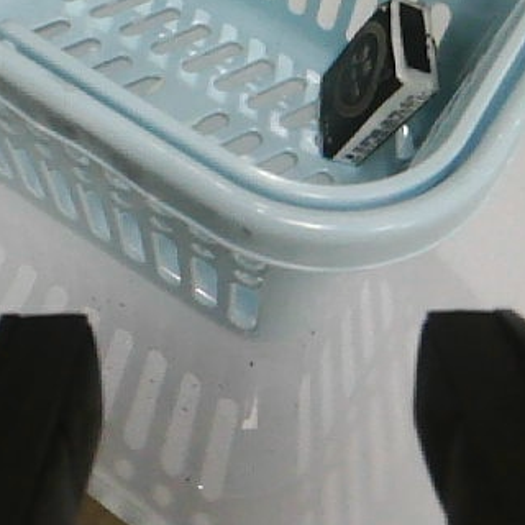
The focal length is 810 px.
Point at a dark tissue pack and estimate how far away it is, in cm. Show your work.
Pixel: (381, 79)
Edges: (322, 147), (429, 25)
Span in pixels = sqrt((429 - 322)**2 + (147 - 25)**2) = 162 px
Real span ~ 8.2 cm
Distance = focal length * real span / span in pixels = 810 * 8.2 / 162 = 41.0 cm
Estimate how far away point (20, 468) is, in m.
0.082
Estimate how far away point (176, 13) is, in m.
0.477
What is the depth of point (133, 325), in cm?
38.1
